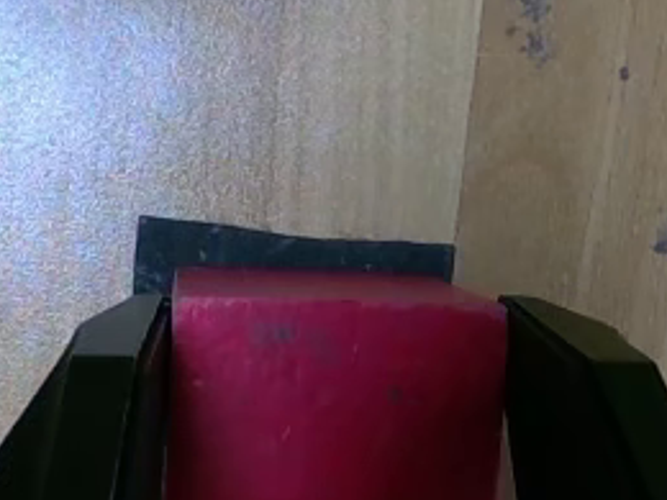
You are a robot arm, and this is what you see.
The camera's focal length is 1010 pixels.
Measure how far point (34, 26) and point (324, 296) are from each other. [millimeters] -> 68 millimeters.
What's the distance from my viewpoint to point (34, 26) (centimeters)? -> 15.9 centimeters.
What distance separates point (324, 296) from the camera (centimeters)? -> 13.2 centimeters.
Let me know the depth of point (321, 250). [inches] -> 6.5 inches.
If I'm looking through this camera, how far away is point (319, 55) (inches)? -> 6.5 inches.
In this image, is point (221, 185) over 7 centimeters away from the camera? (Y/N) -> Y.
